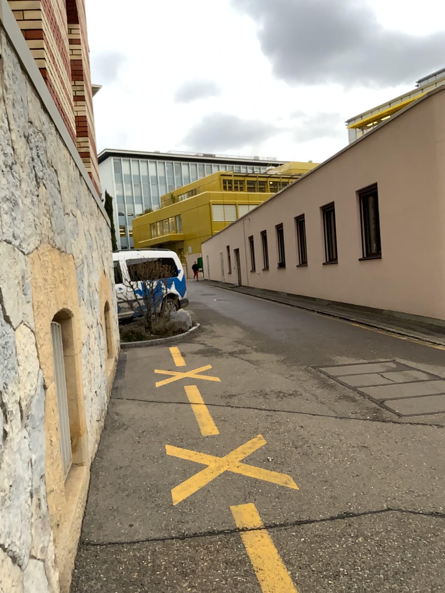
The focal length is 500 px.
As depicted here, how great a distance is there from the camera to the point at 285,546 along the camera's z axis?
8.17ft

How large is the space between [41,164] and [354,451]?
2.86 metres

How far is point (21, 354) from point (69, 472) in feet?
5.17

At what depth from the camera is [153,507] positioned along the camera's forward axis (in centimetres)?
293

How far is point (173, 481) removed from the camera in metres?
3.23

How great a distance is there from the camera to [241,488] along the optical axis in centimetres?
313

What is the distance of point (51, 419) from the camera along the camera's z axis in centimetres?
215

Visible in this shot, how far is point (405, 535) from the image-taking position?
2555 mm

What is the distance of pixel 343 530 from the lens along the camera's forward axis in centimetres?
261

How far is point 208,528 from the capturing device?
2682 mm

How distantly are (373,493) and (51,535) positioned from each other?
6.27 ft

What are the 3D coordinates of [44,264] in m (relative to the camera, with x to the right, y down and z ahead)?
(-0.86, -0.13, 2.41)

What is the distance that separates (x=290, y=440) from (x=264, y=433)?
0.27 meters

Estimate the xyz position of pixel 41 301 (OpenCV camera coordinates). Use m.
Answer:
(-0.82, 0.05, 2.26)

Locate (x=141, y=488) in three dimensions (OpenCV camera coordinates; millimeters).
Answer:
(-511, 1269, 3160)

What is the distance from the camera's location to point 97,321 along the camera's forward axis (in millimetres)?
4973
